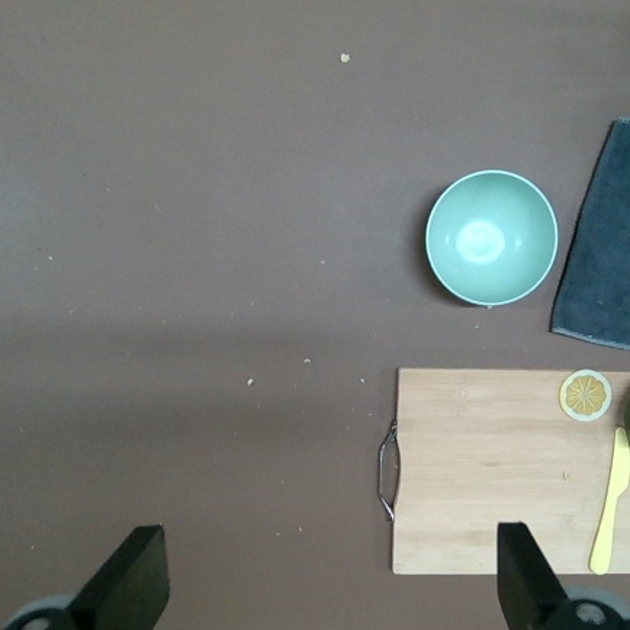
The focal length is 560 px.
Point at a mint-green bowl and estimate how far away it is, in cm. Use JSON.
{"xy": [491, 232], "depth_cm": 59.9}
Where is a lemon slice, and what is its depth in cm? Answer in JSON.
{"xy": [585, 391], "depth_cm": 61.9}
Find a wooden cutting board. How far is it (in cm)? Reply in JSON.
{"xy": [494, 453], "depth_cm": 62.3}
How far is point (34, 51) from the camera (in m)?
0.57
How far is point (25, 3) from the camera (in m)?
0.56
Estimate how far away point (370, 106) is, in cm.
58.9
